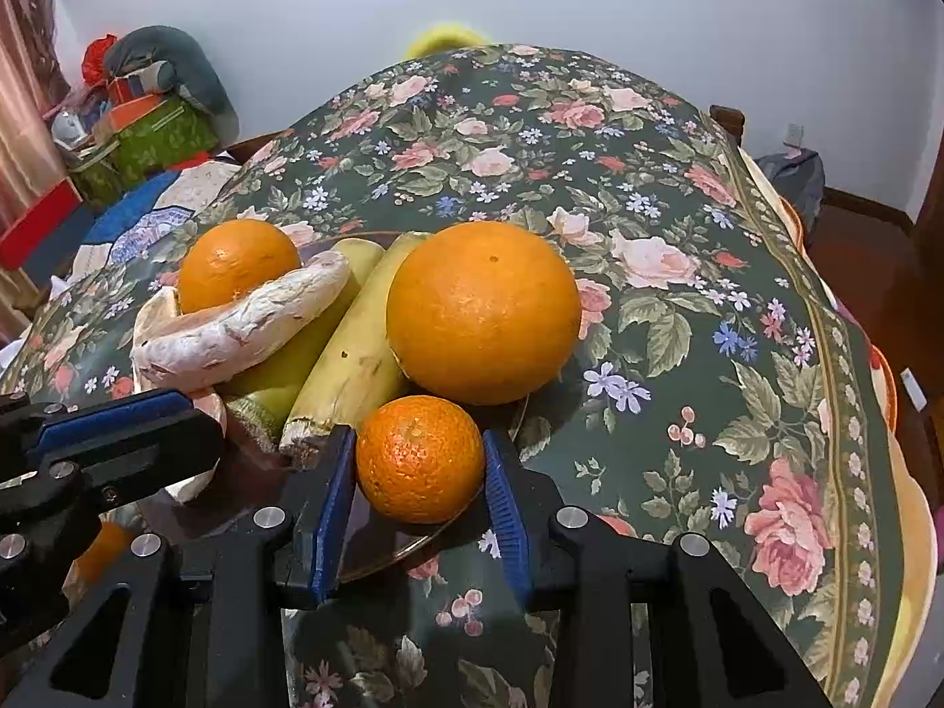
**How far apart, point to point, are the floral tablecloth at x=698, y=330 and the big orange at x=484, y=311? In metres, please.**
0.124 metres

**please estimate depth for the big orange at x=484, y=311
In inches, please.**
4.6 inches

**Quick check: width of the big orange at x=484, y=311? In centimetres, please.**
6.1 centimetres

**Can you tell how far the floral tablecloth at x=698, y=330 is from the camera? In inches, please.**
6.4 inches

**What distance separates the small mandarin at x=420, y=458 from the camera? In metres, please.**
0.104 metres

